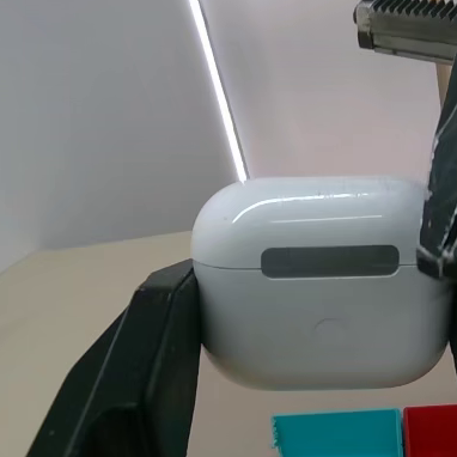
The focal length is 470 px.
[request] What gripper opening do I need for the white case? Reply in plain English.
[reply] Maybe 4.2 centimeters.
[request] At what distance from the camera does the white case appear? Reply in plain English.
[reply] 8.4 centimeters or so.
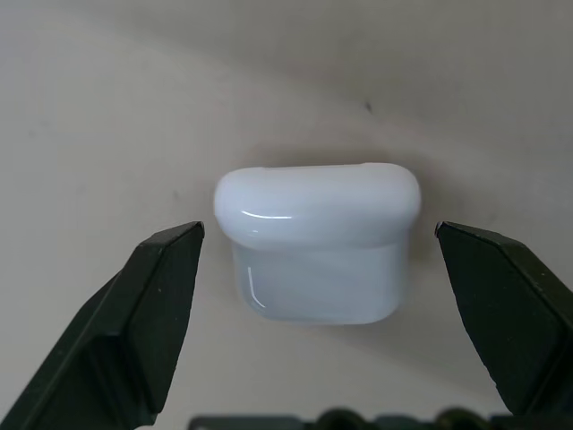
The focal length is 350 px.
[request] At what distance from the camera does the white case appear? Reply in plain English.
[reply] 8.7 centimeters or so.
